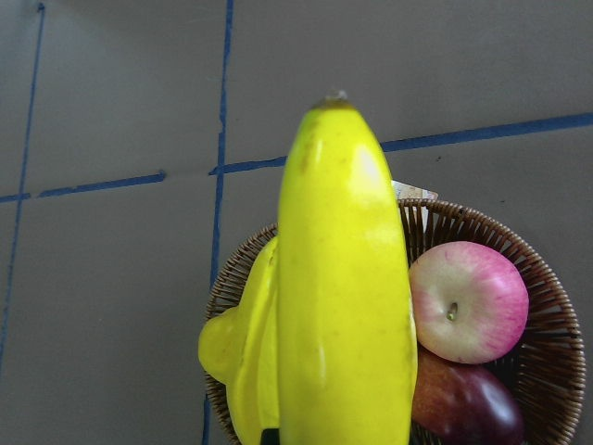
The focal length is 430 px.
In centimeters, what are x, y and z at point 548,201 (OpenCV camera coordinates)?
(19.6, -1.5, 33.6)

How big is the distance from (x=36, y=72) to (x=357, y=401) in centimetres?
80.5

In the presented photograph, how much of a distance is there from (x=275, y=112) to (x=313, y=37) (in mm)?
90

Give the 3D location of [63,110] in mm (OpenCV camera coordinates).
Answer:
(-360, -170, 659)

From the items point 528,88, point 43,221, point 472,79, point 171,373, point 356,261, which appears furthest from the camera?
point 43,221

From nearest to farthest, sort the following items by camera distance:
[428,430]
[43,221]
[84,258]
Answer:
[428,430]
[84,258]
[43,221]

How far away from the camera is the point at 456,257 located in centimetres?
28.4

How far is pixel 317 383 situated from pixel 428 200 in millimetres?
249

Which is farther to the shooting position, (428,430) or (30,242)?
(30,242)

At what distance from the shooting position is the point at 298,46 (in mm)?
470

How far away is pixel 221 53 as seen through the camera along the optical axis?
0.52 m

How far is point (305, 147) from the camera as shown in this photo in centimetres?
13.0

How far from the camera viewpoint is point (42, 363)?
58.9 centimetres

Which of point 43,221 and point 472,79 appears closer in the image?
point 472,79

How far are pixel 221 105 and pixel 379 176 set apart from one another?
41.8cm

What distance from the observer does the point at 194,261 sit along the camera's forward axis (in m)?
0.49

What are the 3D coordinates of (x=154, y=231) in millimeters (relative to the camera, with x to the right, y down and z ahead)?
(-177, 13, 528)

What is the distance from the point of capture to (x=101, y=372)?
1.751ft

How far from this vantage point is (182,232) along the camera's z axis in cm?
50.6

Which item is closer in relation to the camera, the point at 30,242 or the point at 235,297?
the point at 235,297

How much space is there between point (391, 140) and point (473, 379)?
218 mm

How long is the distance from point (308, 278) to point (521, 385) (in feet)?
0.90

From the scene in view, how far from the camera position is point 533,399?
301 millimetres
